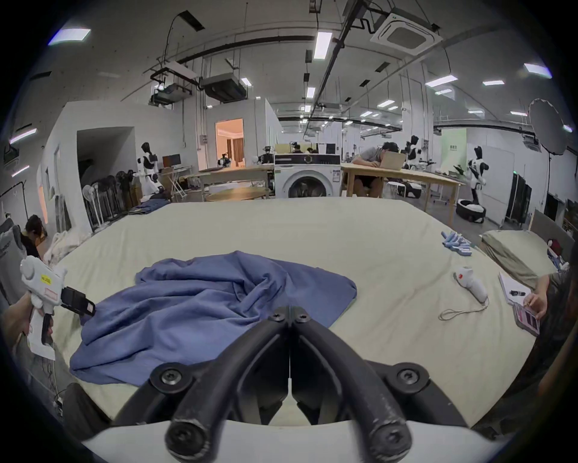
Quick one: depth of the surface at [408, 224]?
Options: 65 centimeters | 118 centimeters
65 centimeters
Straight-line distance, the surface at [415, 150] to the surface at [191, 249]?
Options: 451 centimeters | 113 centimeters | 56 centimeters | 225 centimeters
451 centimeters
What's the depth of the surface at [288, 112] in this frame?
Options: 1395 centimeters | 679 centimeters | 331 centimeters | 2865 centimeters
679 centimeters
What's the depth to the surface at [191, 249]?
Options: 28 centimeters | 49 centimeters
49 centimeters
